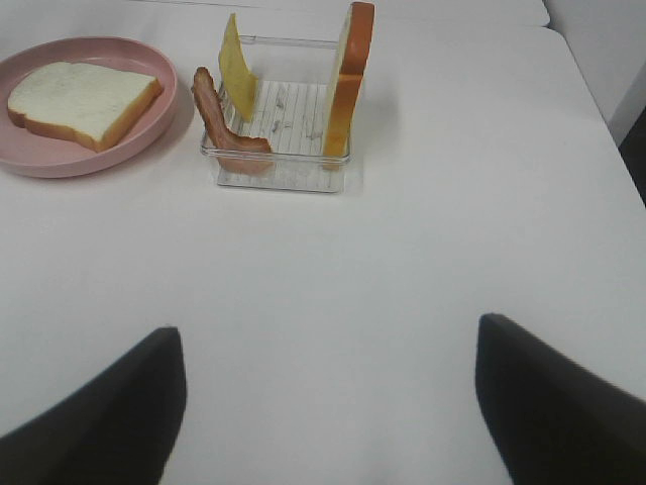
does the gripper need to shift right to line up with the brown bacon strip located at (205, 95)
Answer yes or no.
no
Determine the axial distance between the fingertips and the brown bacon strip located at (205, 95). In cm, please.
35.0 cm
